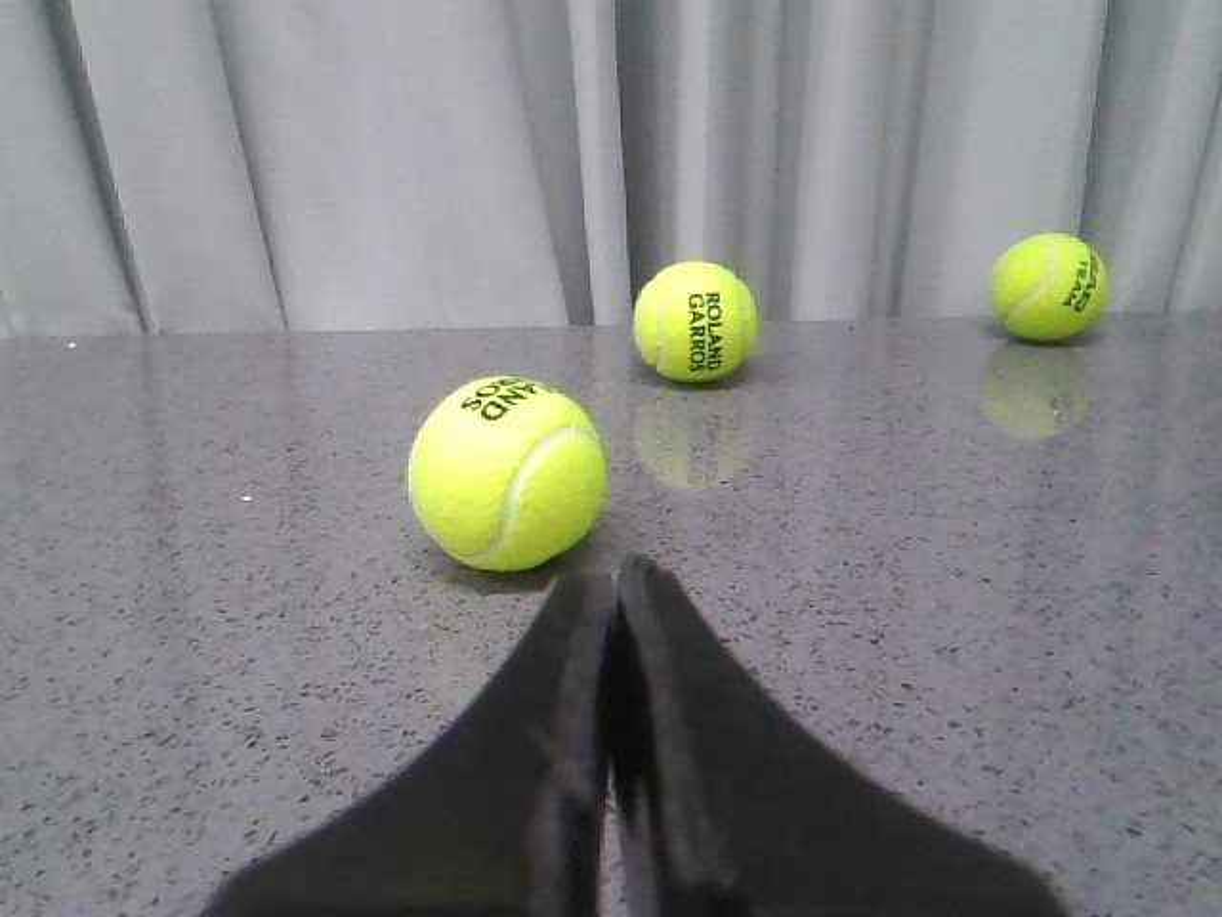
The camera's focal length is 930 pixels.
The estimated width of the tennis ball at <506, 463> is 6.8 cm.
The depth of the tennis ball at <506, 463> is 30.1 cm.
